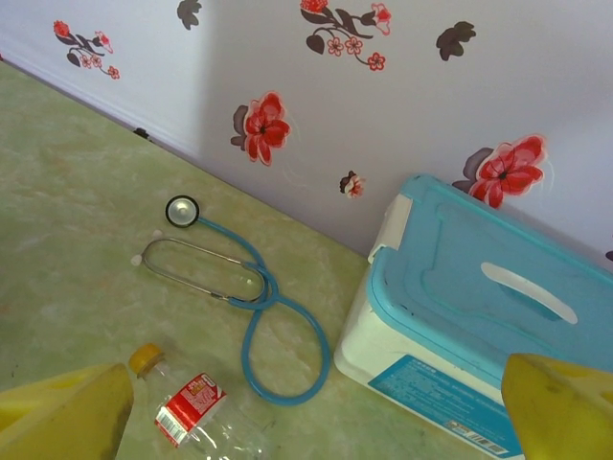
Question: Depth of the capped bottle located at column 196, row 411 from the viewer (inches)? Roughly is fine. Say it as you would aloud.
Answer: thirteen inches

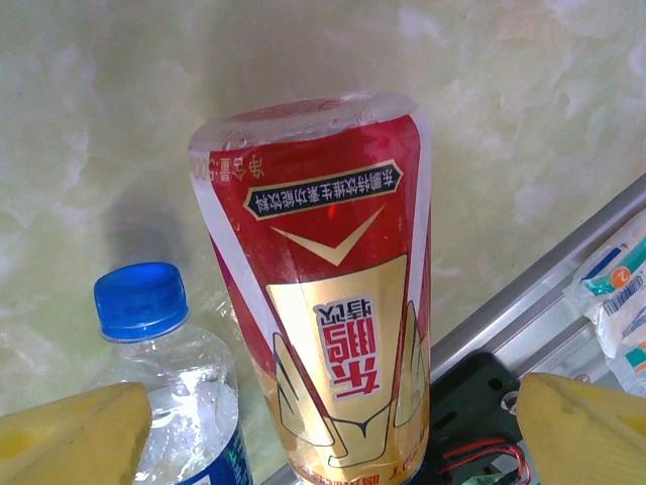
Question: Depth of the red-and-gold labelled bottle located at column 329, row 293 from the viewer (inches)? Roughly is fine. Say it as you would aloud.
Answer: four inches

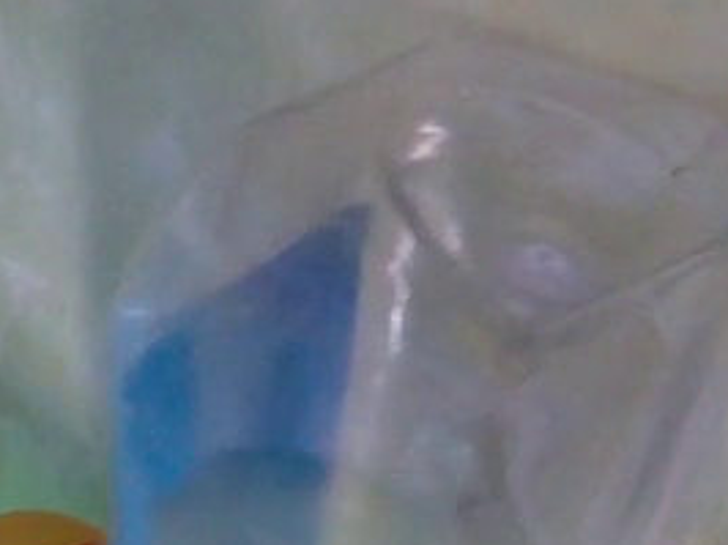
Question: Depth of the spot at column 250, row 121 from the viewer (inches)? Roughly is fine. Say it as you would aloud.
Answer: five inches

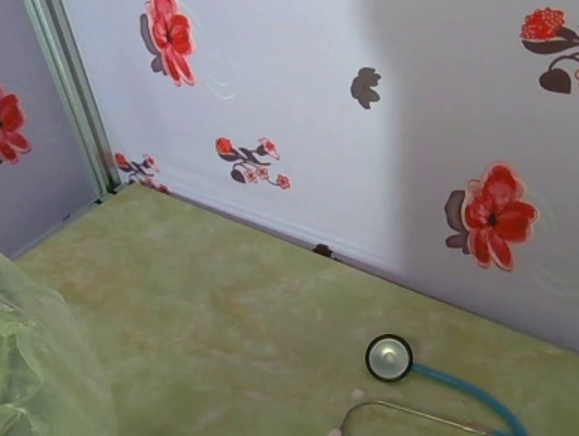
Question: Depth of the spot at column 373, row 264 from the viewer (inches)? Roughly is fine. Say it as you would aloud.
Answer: twenty-seven inches

